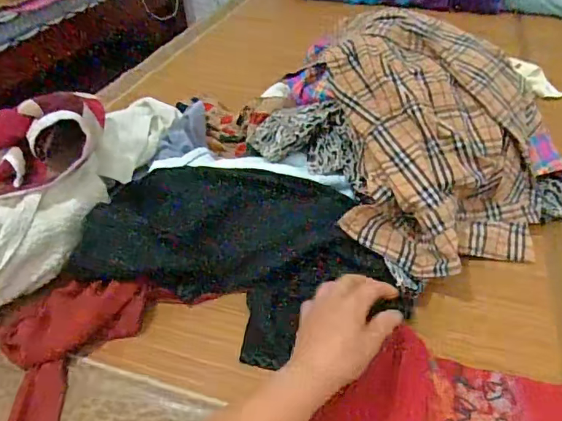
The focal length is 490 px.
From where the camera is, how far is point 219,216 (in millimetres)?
646

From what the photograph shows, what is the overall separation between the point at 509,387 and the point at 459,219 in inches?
9.35

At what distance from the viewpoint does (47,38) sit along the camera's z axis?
68.64 inches

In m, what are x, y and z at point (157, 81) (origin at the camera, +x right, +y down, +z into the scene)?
(-0.289, -0.304, 1.153)

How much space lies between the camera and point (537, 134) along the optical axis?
0.783 m

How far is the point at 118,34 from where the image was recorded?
6.670 feet

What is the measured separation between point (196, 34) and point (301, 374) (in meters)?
1.143

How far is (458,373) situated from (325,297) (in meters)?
0.164

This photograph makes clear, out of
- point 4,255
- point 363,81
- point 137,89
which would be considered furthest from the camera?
point 137,89

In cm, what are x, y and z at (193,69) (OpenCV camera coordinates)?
(-21.6, -34.9, 121.1)

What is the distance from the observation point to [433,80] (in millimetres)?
668

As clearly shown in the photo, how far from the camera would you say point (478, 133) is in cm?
65.6

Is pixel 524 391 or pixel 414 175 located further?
pixel 414 175

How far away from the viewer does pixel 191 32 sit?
1344 millimetres

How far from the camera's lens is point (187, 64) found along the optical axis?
4.006ft

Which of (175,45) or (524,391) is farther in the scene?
(175,45)

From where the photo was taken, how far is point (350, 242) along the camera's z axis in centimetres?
61.2

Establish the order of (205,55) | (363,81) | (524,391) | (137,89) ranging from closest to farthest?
(524,391) → (363,81) → (137,89) → (205,55)

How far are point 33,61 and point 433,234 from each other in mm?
1626

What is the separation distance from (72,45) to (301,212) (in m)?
1.575

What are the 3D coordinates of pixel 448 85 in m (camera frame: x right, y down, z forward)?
(0.233, -0.174, 0.666)

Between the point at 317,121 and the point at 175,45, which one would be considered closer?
the point at 317,121

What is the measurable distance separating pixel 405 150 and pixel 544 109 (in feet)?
3.389
